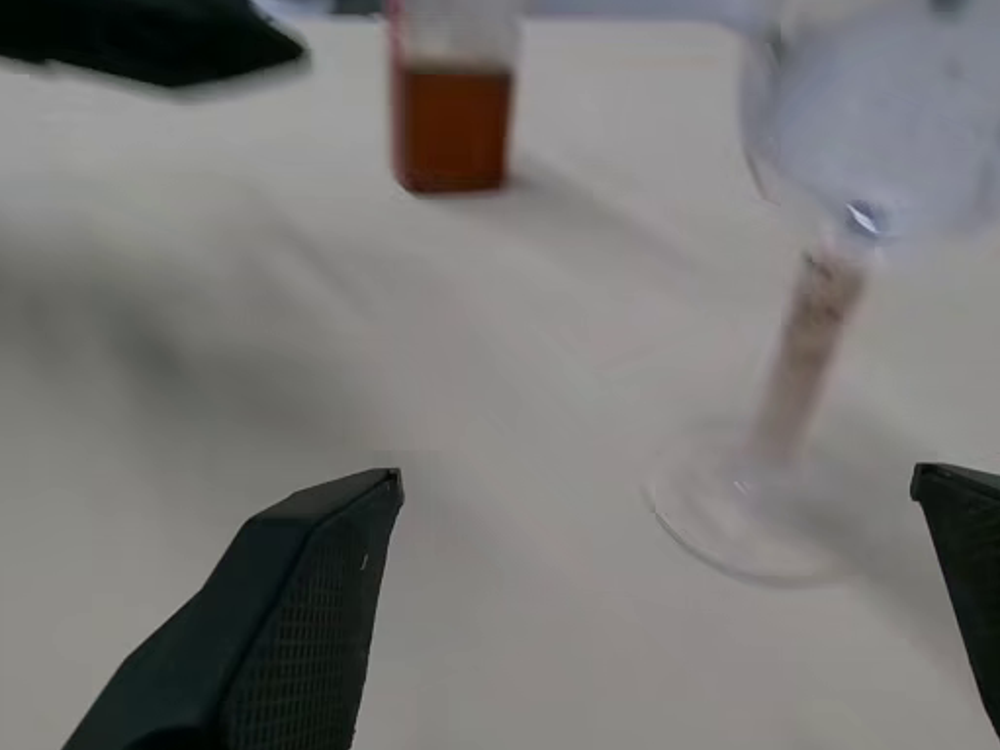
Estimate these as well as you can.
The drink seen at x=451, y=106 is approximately 57 millimetres in width.
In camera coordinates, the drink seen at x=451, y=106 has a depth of 371 millimetres.
